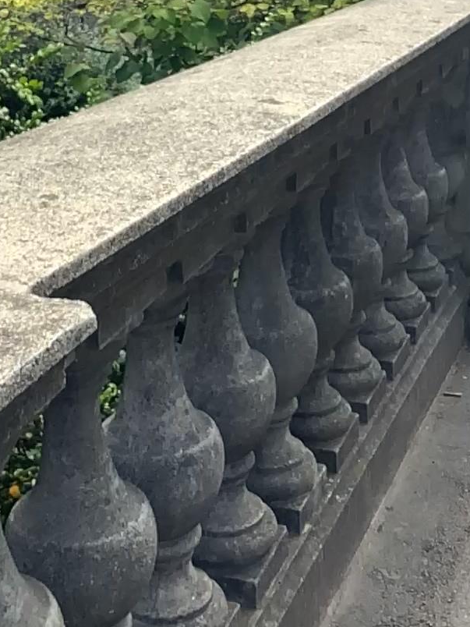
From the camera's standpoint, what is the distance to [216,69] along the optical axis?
207 centimetres

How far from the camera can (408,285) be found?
328 centimetres

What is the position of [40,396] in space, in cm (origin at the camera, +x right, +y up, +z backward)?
(-15, -6, -99)

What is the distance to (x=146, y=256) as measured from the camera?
1526 mm

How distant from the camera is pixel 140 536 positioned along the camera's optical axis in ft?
5.38

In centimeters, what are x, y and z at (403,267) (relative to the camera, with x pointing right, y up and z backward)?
(43, 12, -324)

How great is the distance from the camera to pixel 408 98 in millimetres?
3102

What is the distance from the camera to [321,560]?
242 centimetres

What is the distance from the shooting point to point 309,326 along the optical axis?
97.7 inches

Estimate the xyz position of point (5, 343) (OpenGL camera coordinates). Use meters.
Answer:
(-0.17, -0.02, -0.94)

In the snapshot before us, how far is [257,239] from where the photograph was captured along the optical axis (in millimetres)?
2188

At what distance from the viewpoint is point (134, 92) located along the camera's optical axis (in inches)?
73.4
